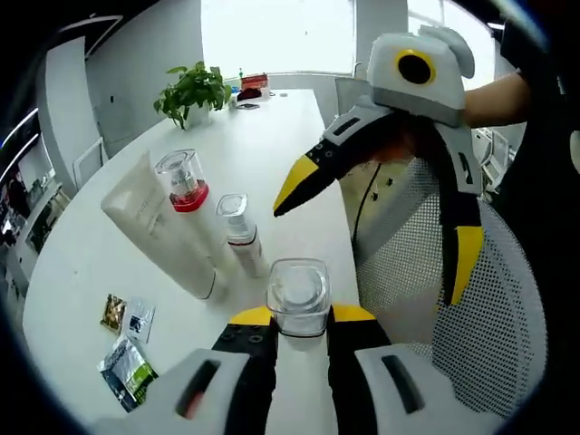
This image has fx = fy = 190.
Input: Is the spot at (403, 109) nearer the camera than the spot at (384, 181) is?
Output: Yes.
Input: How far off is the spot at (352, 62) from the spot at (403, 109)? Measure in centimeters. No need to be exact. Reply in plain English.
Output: I'd say 235 centimeters.
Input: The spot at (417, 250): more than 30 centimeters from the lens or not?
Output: No.
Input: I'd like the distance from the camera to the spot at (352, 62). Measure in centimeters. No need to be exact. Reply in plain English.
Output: That's 162 centimeters.
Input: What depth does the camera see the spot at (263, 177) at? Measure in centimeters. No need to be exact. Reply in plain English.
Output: About 41 centimeters from the camera.
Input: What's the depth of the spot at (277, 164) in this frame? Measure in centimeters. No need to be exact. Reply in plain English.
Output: Around 45 centimeters.
